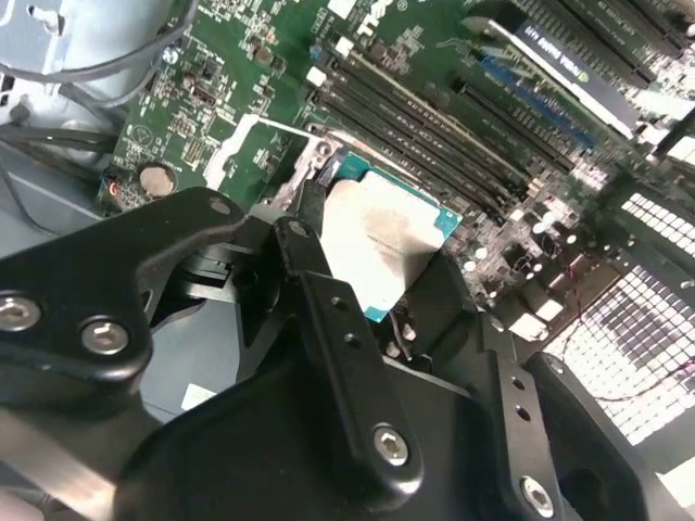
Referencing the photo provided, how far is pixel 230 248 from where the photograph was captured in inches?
4.03

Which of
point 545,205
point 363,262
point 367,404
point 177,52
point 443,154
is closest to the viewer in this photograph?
point 367,404

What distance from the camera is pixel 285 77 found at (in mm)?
246

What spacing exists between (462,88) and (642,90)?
0.112 meters

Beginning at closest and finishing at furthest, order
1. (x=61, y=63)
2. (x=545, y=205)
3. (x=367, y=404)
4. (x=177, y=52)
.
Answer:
(x=367, y=404)
(x=61, y=63)
(x=177, y=52)
(x=545, y=205)

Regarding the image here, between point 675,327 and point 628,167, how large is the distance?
93 millimetres

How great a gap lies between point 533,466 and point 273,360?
0.170 feet

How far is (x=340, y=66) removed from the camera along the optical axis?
238mm

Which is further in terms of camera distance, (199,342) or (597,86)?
(199,342)

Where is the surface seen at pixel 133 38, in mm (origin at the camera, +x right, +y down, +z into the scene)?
(-123, -127, 246)

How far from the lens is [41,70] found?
0.165 meters

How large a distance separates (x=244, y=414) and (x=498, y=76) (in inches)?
9.60

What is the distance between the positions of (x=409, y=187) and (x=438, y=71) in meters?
0.140

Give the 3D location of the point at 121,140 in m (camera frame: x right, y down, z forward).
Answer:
(-0.138, -0.072, 0.261)

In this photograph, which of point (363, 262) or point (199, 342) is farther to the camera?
point (199, 342)

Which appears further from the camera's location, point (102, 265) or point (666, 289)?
point (666, 289)

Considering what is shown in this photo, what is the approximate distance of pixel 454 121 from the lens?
0.257 m

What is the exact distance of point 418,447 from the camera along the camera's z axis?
0.064 m

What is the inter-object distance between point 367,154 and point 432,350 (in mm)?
164

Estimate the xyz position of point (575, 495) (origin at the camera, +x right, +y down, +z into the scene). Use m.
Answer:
(0.049, 0.051, 0.090)

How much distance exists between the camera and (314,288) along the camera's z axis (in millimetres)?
87

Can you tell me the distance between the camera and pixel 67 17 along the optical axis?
16.1cm

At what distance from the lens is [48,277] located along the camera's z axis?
0.065 metres
